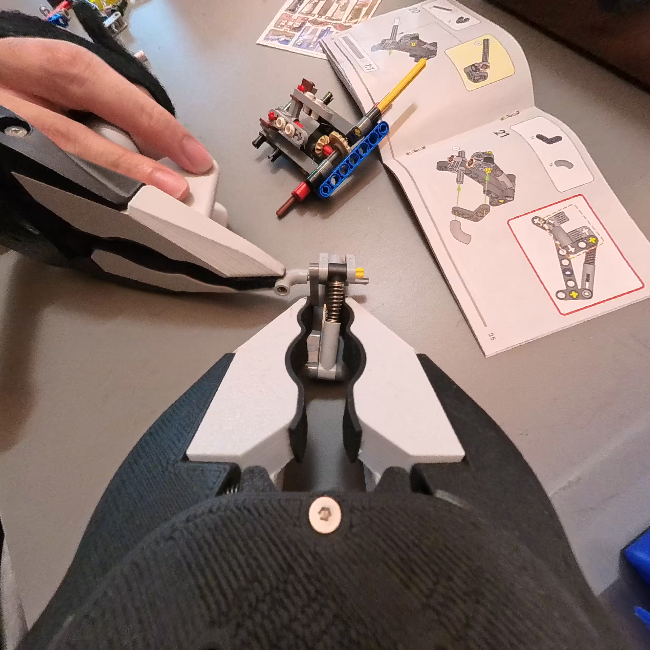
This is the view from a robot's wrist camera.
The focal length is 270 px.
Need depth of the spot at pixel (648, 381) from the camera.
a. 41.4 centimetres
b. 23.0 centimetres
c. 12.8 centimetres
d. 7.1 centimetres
c
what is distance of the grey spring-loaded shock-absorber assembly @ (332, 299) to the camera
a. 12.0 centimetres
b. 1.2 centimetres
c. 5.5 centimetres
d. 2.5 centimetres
a
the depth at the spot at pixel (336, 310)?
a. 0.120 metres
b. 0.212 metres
a
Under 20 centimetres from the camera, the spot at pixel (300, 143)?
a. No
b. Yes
b
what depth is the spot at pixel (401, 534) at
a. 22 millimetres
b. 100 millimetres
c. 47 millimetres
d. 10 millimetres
c
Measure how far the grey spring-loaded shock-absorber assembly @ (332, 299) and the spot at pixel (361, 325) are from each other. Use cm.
2.0 centimetres
